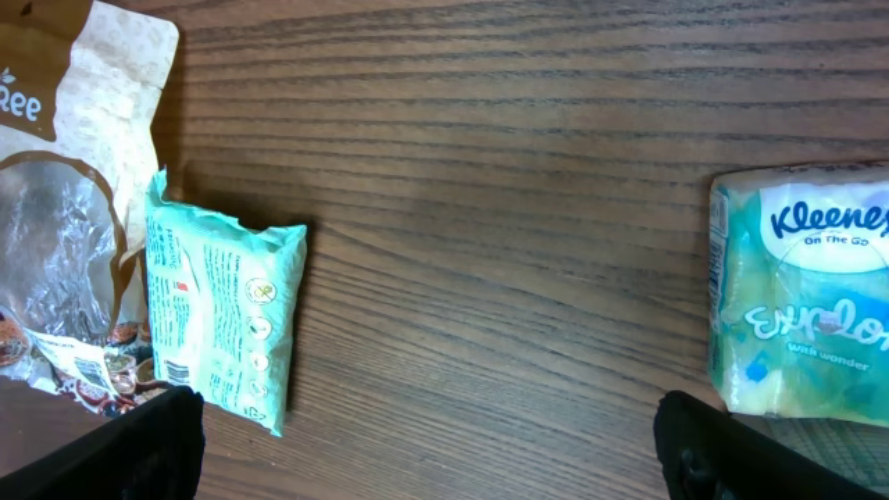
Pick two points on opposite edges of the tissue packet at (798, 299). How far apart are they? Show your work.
Real size ≈ 7.6 cm
Edge pixels: (798, 167), (798, 415)
Size in the image = 415 - 167 = 248 px
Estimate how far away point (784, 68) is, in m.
0.131
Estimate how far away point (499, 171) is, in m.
0.167
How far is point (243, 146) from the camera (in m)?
0.198
